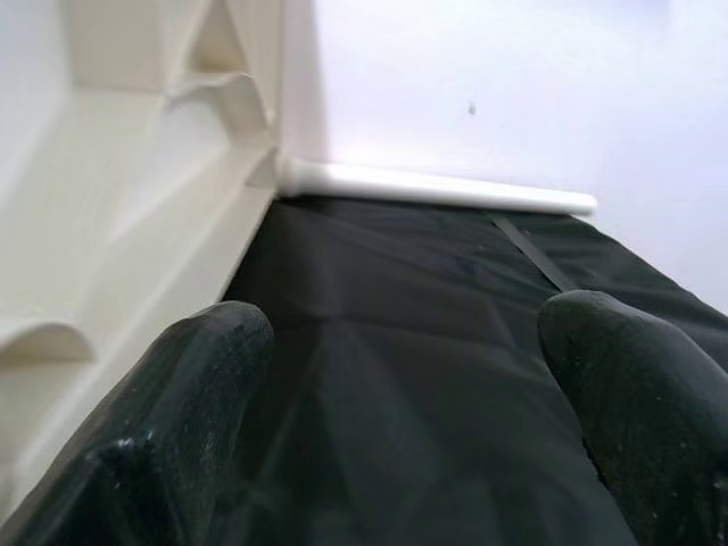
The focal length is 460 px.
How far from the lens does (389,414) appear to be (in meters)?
0.190

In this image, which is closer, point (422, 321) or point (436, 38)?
point (422, 321)

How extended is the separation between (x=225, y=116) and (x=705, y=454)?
355mm

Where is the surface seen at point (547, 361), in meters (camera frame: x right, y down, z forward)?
(0.039, 0.022, 0.097)

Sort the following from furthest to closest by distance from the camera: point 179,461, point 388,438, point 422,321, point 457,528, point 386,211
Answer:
point 386,211
point 422,321
point 388,438
point 457,528
point 179,461

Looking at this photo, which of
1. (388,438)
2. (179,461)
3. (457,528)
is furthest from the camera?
(388,438)

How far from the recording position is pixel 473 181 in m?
0.537

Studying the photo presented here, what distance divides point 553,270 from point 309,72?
0.329 metres

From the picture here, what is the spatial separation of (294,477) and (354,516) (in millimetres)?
25

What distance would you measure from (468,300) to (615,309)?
0.717 ft

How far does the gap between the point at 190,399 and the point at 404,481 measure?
0.387ft

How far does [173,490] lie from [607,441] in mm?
67

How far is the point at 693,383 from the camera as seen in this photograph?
0.061 metres

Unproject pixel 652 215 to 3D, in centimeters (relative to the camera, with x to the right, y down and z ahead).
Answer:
(36.6, -5.5, 58.2)

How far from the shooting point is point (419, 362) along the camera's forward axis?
0.227 m

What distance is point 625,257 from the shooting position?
426 millimetres

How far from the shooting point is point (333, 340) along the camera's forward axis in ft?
0.782

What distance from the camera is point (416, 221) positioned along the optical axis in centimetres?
45.4

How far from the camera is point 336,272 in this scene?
319 millimetres

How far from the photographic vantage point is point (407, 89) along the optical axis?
20.34 inches

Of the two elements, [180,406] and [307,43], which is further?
[307,43]

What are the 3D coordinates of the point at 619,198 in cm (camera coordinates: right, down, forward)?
(31.8, -7.5, 57.2)

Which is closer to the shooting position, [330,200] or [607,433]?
[607,433]
